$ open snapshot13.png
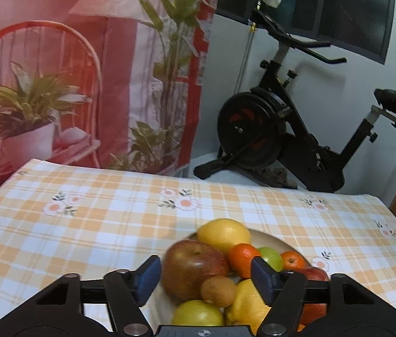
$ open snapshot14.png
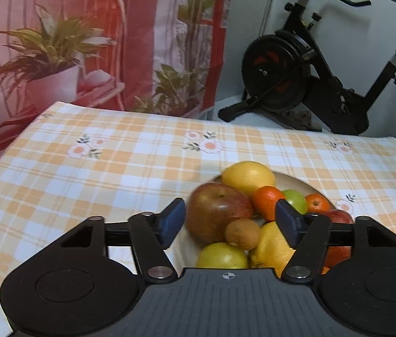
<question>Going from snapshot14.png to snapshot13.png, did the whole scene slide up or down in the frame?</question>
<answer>down</answer>
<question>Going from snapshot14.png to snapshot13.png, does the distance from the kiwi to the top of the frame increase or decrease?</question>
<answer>increase</answer>
